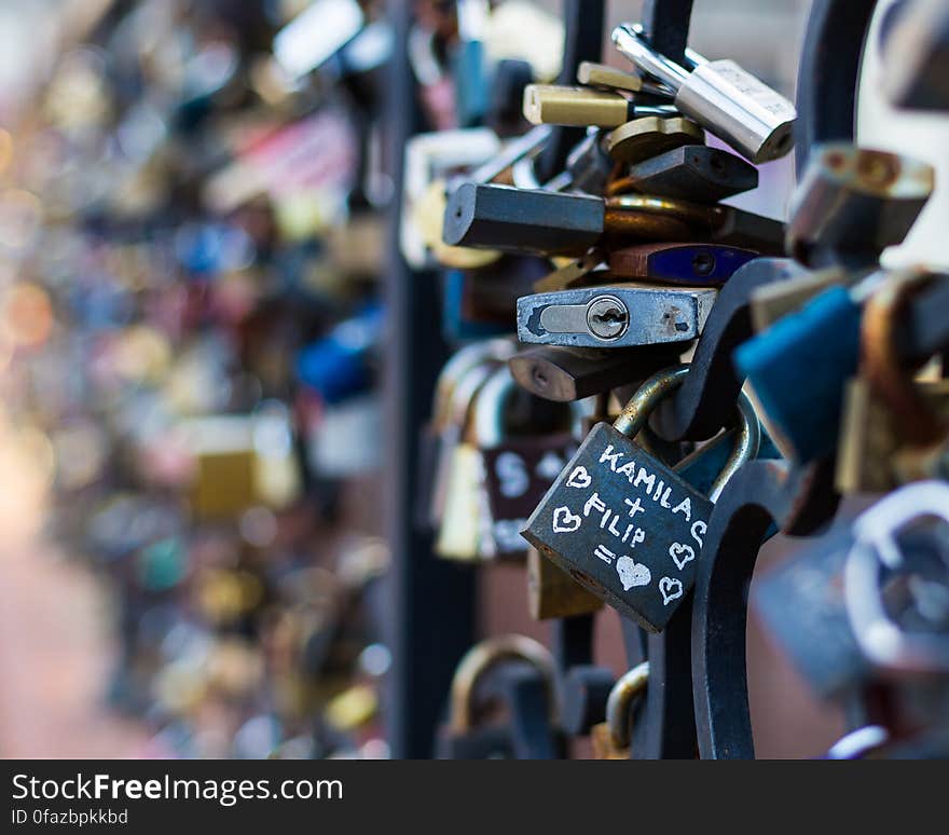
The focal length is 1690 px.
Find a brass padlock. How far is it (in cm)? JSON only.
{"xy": [463, 477], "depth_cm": 58.1}
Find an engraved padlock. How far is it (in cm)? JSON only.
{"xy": [634, 512], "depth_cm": 41.0}
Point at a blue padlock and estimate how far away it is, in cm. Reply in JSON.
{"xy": [806, 371], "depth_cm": 34.8}
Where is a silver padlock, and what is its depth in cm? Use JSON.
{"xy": [615, 315], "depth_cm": 42.1}
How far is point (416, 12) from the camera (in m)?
0.708
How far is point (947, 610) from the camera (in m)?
0.577
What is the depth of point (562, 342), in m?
0.430
